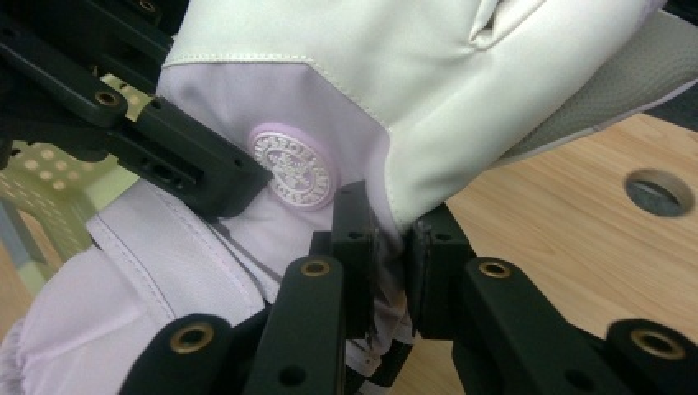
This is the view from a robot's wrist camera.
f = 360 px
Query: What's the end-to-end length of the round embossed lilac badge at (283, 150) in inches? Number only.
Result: 1
